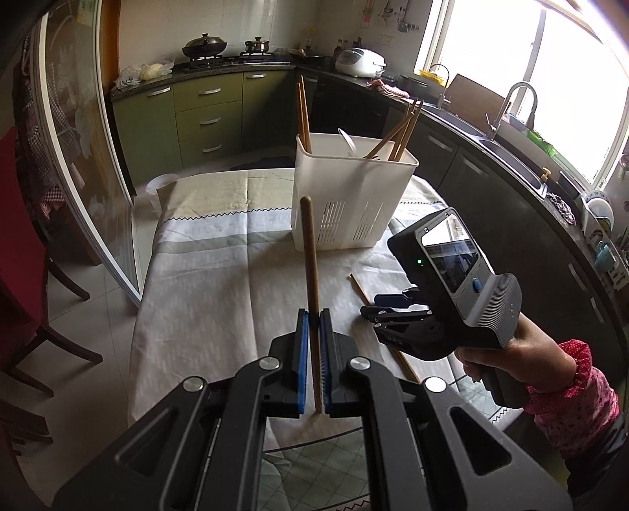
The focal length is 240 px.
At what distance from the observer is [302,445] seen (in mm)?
192

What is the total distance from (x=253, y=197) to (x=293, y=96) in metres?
1.566

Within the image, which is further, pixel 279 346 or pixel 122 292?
pixel 122 292

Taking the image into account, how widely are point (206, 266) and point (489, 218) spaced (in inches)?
38.47

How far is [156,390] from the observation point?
0.647 feet

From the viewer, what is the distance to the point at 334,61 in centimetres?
138.1

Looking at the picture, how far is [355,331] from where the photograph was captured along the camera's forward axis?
0.932 ft

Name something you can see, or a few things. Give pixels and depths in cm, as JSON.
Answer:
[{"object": "brown chopstick", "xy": [311, 256], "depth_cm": 11.5}, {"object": "pale cloth", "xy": [220, 252], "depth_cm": 33.1}, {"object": "white slotted caddy", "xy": [354, 197], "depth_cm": 28.2}]

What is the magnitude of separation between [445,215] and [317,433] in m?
0.245

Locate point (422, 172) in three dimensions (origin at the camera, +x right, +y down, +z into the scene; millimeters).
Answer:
(499, -386, 974)

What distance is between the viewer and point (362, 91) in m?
1.018

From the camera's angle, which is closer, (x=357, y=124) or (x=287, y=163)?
(x=357, y=124)

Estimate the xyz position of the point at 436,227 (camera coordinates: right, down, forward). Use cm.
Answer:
(9.7, -2.3, 17.2)

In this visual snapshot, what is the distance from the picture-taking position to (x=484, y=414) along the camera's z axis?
0.214 meters

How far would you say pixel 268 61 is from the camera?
1.294 m

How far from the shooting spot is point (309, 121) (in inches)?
58.44

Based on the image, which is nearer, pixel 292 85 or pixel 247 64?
pixel 247 64

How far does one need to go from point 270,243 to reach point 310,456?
0.285 m
